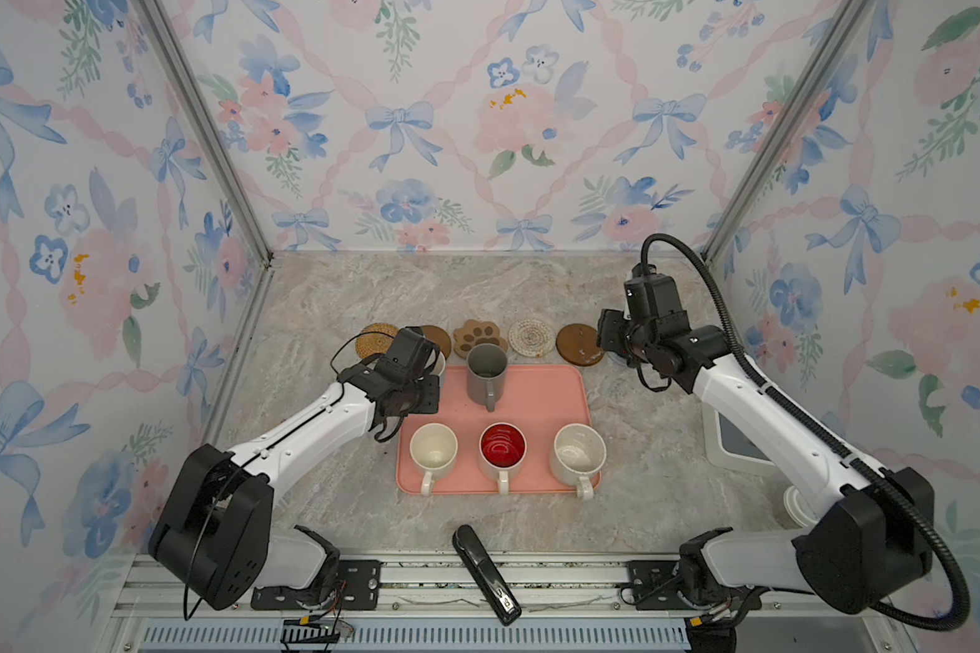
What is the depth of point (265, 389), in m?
0.983
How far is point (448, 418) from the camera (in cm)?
95.2
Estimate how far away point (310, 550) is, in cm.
63.2
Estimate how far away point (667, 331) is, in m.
0.623
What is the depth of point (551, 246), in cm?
125.6
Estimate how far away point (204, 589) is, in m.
0.417
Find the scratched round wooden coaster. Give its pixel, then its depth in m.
(578, 343), 1.050 m
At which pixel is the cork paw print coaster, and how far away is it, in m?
(467, 336), 1.063 m
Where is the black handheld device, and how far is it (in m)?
(484, 569), 0.730 m
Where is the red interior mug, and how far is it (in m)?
(503, 446), 0.883 m
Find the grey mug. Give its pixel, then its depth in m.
(487, 363), 0.909 m
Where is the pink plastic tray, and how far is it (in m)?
(539, 401), 0.959 m
